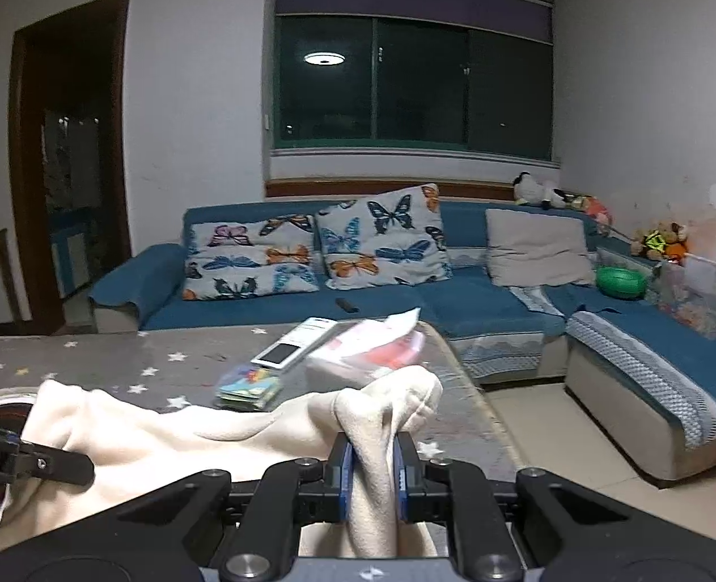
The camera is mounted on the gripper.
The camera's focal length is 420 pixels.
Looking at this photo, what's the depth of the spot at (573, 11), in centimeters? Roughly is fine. 231 cm, roughly.
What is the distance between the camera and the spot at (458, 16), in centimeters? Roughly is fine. Looks like 258 cm.
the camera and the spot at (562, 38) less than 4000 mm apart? Yes
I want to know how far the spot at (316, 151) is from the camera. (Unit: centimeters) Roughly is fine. It's roughly 257 cm from the lens.
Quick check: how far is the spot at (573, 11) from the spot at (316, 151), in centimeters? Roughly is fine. I get 222 cm.
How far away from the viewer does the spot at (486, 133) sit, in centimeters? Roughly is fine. The depth is 289 cm.
